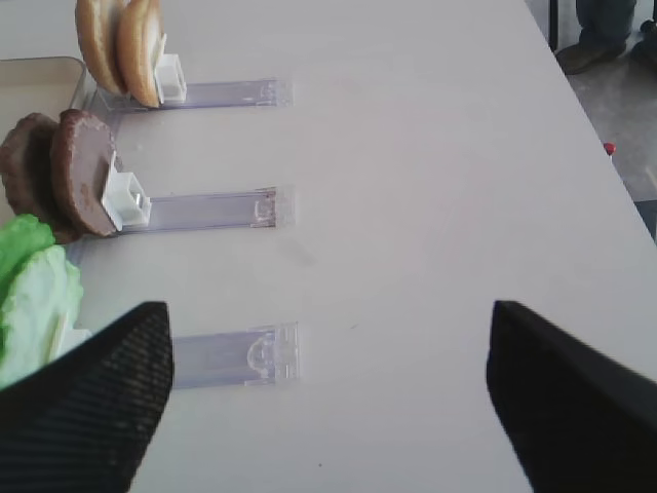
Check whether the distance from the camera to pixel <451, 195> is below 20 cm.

no

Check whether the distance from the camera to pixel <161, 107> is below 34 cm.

no

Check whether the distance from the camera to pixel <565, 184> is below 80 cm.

yes

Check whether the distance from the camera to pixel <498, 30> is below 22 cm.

no

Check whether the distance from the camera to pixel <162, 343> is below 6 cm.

no

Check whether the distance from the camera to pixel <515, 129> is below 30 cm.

no

